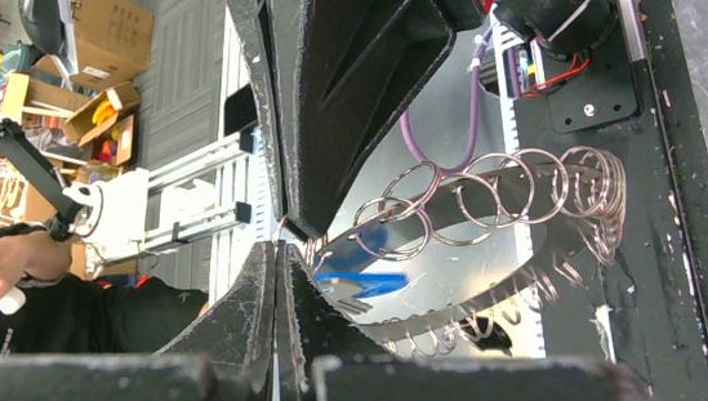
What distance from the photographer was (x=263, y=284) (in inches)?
4.26

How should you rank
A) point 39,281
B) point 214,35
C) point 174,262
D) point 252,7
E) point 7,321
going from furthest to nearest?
1. point 214,35
2. point 174,262
3. point 39,281
4. point 7,321
5. point 252,7

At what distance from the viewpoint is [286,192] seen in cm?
16.0

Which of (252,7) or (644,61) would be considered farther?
(644,61)

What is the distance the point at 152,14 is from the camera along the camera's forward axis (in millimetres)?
2975

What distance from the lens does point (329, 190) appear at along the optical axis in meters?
0.166

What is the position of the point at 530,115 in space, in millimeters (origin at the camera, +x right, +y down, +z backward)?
(167, -82, -558)

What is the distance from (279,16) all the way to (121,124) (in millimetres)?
2887

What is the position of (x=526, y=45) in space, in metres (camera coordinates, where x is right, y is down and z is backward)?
(0.170, -0.155, -0.577)

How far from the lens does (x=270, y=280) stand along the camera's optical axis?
11.1 cm

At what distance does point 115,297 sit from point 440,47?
3.348 ft

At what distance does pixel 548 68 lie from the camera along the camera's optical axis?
1.799ft

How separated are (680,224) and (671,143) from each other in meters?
0.068

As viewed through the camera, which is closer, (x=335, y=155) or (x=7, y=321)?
(x=335, y=155)

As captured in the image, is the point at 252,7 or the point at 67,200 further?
the point at 67,200

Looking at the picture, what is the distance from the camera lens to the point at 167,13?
2865mm

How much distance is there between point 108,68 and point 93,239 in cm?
223.3

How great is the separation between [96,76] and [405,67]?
3102mm

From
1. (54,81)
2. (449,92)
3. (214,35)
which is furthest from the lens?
(54,81)

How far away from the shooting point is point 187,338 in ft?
0.274

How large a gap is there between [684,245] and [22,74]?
326.9cm

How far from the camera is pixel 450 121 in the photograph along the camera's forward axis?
613 millimetres

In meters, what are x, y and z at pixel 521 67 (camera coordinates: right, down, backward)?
(0.165, -0.133, -0.575)
